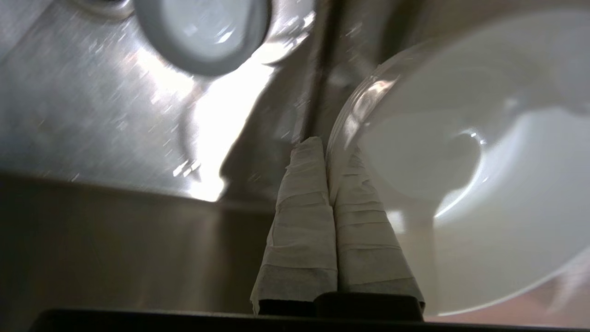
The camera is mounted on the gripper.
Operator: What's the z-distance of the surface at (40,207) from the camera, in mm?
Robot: ~379 mm
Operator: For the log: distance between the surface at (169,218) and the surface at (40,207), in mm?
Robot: ~159 mm
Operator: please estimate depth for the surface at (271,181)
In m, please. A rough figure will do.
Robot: ~0.43 m
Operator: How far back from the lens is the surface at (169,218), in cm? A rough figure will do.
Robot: ~40 cm
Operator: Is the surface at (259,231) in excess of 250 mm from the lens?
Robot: yes
